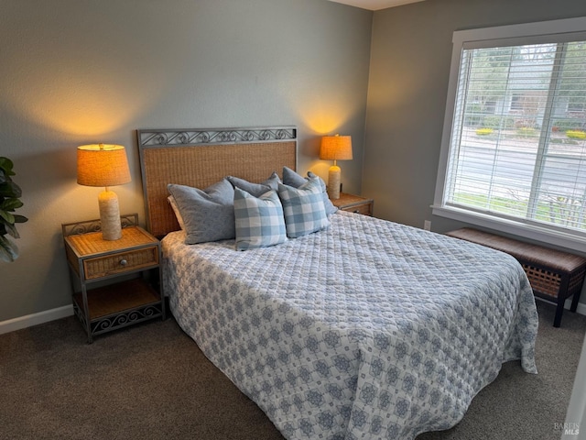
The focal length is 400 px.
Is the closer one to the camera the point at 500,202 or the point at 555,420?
the point at 555,420

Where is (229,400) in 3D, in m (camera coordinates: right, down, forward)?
(-0.35, 0.99, 2.18)

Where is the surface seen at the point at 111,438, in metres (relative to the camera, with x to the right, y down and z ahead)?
(-0.87, 1.05, 1.91)

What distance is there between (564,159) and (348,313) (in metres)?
2.42

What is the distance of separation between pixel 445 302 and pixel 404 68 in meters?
2.89

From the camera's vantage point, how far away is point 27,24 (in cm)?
244

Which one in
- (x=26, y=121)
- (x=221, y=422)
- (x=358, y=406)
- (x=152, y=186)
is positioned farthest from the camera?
(x=152, y=186)

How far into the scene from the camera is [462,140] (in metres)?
3.77

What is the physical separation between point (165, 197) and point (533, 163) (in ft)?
9.96

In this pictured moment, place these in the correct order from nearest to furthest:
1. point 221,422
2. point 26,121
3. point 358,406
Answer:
1. point 358,406
2. point 221,422
3. point 26,121

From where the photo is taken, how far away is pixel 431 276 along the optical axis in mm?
2314

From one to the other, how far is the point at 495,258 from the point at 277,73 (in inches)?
95.2

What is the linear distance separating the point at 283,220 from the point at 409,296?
1.19 m

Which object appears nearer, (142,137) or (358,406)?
(358,406)

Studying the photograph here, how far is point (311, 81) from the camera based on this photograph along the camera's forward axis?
395 centimetres

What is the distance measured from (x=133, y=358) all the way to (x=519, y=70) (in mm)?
3644

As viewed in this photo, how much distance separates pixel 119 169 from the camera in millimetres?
2590

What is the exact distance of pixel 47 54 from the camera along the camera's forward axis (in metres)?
2.54

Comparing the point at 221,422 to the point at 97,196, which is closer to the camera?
the point at 221,422

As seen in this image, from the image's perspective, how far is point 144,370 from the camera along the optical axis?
2.40 m

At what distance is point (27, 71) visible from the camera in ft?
8.21

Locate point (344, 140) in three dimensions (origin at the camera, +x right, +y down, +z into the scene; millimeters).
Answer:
(522, -799, 4008)

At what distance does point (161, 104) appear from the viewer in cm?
306
